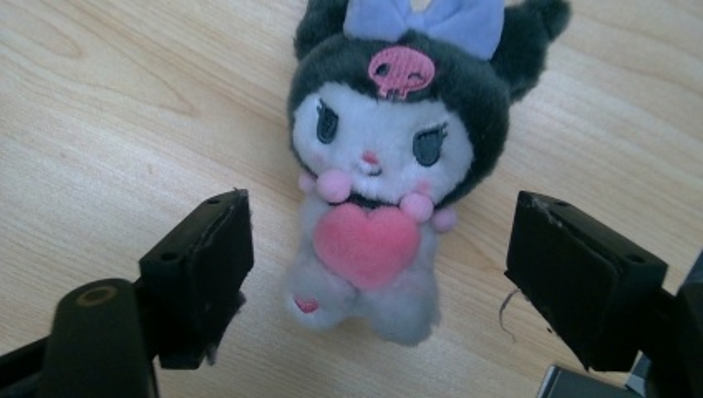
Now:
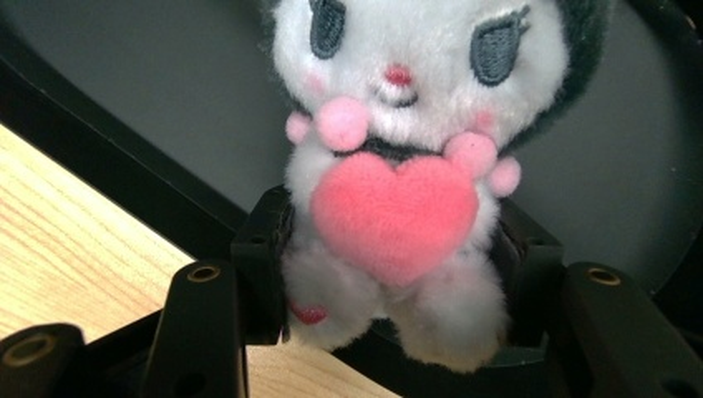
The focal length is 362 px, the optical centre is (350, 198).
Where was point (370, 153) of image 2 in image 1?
moved
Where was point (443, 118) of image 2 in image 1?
moved
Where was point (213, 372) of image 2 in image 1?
on the gripper
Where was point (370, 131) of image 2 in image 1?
moved
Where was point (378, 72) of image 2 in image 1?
moved
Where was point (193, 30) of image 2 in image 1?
out of view
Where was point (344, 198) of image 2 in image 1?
moved
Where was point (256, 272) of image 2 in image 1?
on the gripper
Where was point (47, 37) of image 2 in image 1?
out of view
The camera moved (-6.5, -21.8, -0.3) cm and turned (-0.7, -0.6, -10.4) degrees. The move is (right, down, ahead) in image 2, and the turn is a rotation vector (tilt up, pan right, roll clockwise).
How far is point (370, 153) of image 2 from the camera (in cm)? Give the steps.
In image 1: it moved, so can't triangulate
Depth by eye ≈ 6.7 cm
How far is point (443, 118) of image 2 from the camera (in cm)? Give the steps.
In image 1: it moved, so can't triangulate
Depth by eye ≈ 6.5 cm
